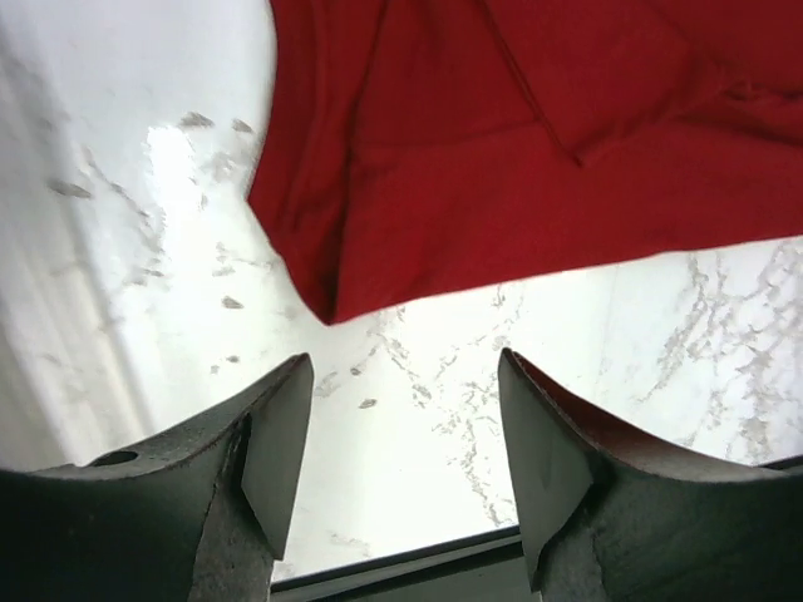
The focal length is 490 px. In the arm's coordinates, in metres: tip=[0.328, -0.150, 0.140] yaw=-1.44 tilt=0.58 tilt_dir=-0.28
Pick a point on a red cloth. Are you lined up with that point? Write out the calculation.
Red cloth: pixel (458, 144)
Spot straight below the gripper: (347, 264)
Error right in the image ~ 0.061 m
Error up in the image ~ 0.058 m
Image right, in the arm's axes = (cos(yaw), sin(yaw)) = (cos(-1.44), sin(-1.44)) = (0.130, -0.991)
Image up, in the arm's axes = (-sin(yaw), cos(yaw)) = (0.991, 0.130)
Move = error right * image right + error up * image up = 0.061 * (0.130, -0.991) + 0.058 * (0.991, 0.130) = (0.065, -0.053) m
New position = tip + move = (0.328, -0.150) + (0.065, -0.053) = (0.393, -0.203) m
Length of the move = sqrt(0.065**2 + (-0.053)**2) = 0.084 m
Lined up (within 0.02 m)? 0.084 >= 0.02, so no
